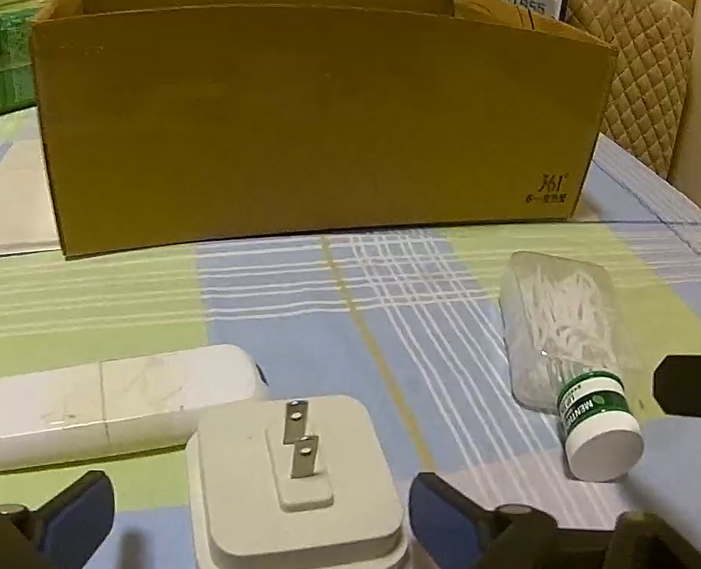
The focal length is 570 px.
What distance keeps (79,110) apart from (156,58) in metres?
0.04

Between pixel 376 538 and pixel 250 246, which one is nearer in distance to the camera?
pixel 376 538

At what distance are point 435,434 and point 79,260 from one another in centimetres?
20.3

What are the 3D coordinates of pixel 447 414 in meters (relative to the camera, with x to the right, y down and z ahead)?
(0.040, 0.052, 0.226)

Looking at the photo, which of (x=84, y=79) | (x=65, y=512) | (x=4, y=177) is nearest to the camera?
(x=65, y=512)

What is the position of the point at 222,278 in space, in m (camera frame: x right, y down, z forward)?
(-0.064, -0.003, 0.283)

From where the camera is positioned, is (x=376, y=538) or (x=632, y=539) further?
(x=376, y=538)

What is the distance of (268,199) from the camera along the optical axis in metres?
0.30

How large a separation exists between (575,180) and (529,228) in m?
0.05

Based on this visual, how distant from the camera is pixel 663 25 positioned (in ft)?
2.54

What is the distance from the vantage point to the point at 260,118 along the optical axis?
271 mm

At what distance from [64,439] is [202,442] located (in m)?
0.05

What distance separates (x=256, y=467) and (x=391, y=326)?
0.411ft

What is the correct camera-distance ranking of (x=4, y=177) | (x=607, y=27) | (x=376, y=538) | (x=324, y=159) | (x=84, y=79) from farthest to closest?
(x=607, y=27) → (x=4, y=177) → (x=324, y=159) → (x=84, y=79) → (x=376, y=538)

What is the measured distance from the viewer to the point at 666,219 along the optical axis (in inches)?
17.03

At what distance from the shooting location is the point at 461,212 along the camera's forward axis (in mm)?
353

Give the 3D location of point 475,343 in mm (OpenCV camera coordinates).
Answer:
(60, 27, 266)

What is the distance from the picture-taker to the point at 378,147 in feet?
1.00

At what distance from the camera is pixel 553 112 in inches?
12.92

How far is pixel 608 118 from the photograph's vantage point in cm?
83.3

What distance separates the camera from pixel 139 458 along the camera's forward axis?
0.18 metres

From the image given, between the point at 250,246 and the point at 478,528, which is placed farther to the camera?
the point at 250,246

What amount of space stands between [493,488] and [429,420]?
39 millimetres
